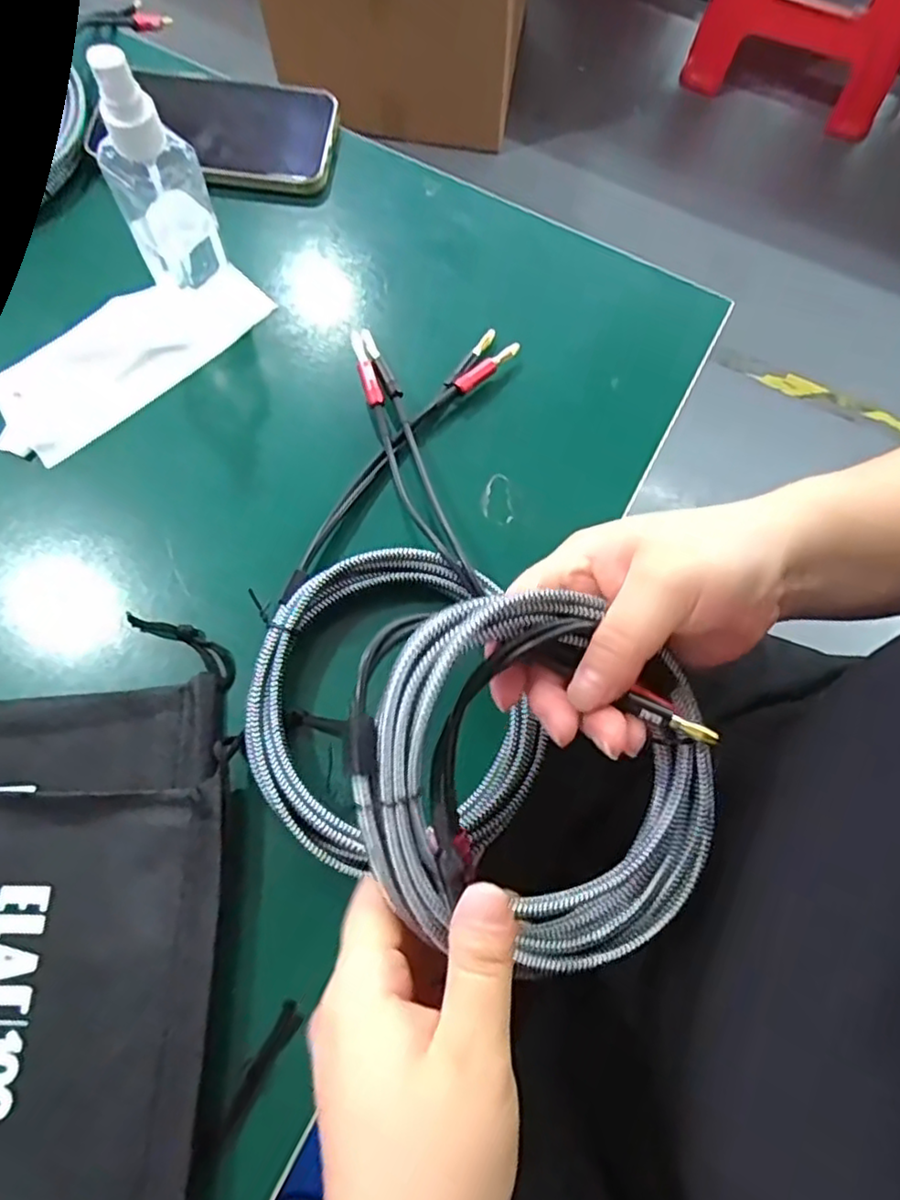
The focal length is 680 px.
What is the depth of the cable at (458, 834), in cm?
26.0
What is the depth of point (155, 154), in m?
0.32
